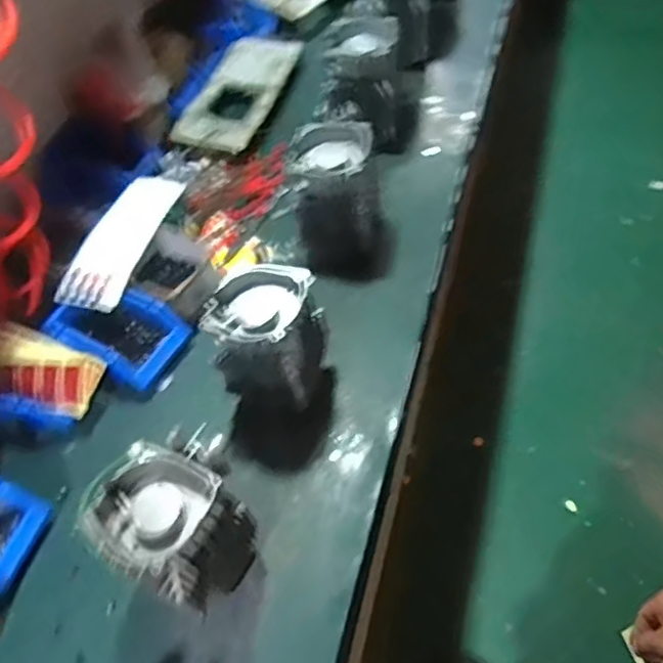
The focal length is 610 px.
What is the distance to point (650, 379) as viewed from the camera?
1680 millimetres

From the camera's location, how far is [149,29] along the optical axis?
112.9 cm

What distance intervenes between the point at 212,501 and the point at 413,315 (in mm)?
481

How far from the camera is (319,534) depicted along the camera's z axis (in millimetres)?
801

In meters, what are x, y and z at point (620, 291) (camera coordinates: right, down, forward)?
(0.871, -0.122, 1.844)

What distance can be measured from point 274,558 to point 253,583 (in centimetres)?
4.1

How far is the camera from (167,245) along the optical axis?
101.4cm

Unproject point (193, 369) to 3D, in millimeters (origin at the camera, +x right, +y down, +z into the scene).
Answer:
(-212, 59, 944)

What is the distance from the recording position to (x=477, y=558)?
1.525 metres

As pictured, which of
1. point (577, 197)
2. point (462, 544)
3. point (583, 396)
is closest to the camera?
point (462, 544)

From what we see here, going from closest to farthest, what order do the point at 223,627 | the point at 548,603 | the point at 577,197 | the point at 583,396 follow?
the point at 223,627
the point at 548,603
the point at 583,396
the point at 577,197

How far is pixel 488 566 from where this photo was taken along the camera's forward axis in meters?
1.467

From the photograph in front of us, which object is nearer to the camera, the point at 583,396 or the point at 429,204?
the point at 429,204

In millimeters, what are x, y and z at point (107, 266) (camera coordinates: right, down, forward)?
(-346, -100, 946)

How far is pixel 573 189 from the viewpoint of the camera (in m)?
2.011

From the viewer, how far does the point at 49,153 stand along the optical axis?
1141mm

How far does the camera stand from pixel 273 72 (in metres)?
1.306

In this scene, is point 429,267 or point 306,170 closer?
point 306,170

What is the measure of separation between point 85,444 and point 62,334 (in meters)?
0.166

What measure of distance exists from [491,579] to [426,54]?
47.28 inches

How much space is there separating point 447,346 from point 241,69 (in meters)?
0.864

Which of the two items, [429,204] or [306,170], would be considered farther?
[429,204]

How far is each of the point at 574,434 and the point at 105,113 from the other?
4.525 feet
